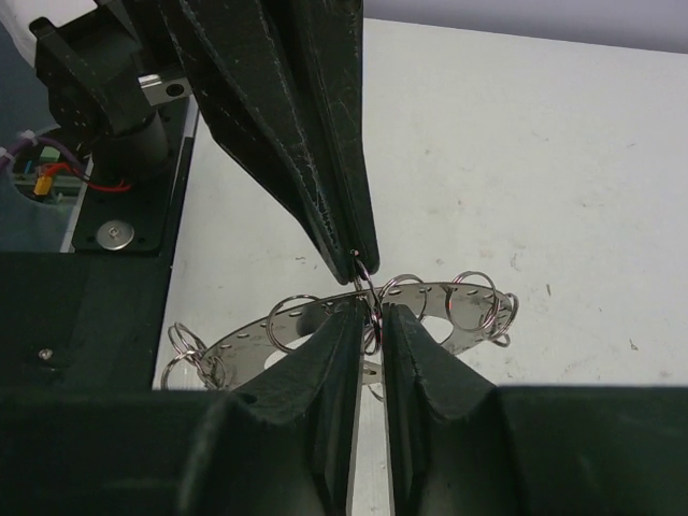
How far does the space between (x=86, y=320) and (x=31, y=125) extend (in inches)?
8.59

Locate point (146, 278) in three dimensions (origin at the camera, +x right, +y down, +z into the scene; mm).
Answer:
(-162, 17, 400)

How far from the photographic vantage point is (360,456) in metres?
0.350

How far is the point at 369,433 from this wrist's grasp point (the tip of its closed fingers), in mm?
240

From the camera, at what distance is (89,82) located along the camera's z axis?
0.324m

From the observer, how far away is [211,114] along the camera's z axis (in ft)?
0.525

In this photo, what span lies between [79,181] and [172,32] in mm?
355

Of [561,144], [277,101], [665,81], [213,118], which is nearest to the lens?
[277,101]

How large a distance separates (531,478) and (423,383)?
5.3cm

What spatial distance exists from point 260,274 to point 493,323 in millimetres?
271

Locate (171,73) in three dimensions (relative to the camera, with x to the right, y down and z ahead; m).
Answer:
(-0.059, -0.063, 0.164)

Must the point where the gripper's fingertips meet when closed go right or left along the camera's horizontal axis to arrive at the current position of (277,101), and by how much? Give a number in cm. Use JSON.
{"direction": "left", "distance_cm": 2.6}

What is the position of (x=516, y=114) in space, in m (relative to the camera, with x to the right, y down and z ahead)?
(0.211, -0.175, 0.552)

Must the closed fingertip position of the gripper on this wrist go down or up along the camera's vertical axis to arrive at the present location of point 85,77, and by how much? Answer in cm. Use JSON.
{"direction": "up", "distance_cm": 13.8}

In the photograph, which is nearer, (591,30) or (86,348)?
(86,348)

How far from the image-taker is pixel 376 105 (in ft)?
1.749

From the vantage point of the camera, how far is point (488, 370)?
39.2 cm

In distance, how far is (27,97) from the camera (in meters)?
0.481

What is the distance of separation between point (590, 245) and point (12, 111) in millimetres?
591

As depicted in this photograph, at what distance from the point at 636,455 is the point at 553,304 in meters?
0.439

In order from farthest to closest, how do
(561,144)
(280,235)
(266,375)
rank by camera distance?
(561,144), (280,235), (266,375)

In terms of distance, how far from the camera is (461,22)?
2.079 ft

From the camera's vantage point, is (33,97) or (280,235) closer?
(280,235)

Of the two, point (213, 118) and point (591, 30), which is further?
point (591, 30)

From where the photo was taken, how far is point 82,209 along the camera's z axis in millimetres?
421

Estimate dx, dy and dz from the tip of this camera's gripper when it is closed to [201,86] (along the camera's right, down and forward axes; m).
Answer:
(-0.054, -0.072, 0.001)

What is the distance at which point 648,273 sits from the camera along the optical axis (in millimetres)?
459
